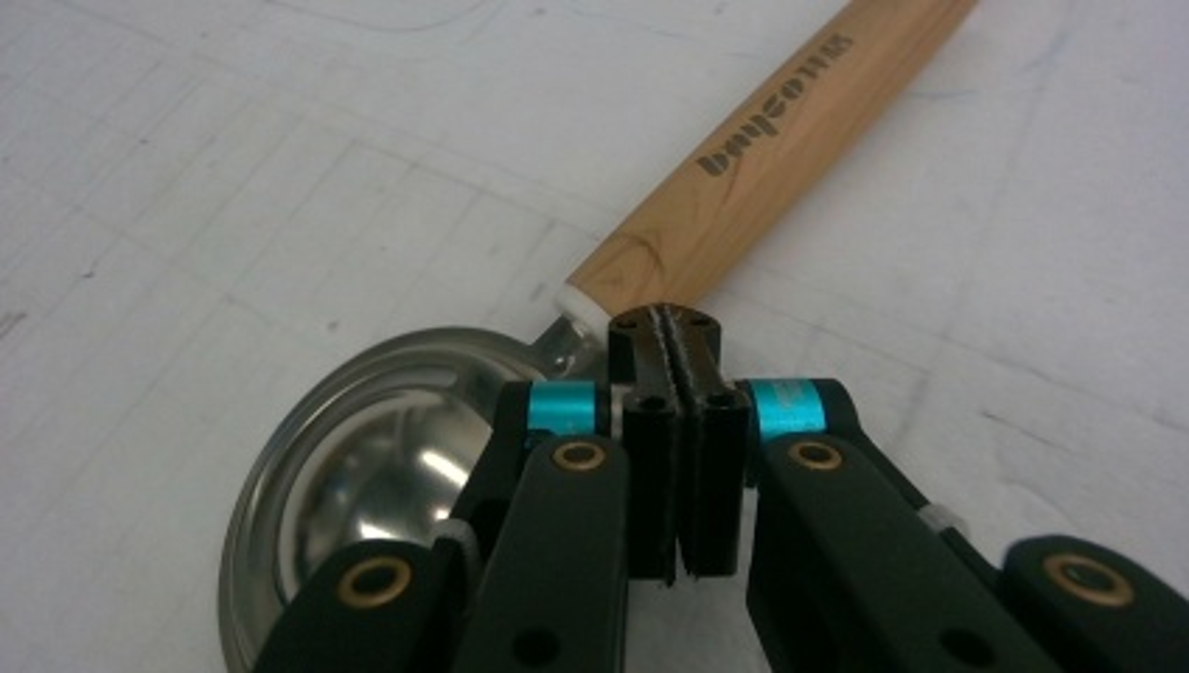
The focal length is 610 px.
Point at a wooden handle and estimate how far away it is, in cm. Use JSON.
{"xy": [766, 155], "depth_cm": 11.4}
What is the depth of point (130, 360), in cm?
13.3
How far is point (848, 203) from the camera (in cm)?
12.5
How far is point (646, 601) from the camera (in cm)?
10.0
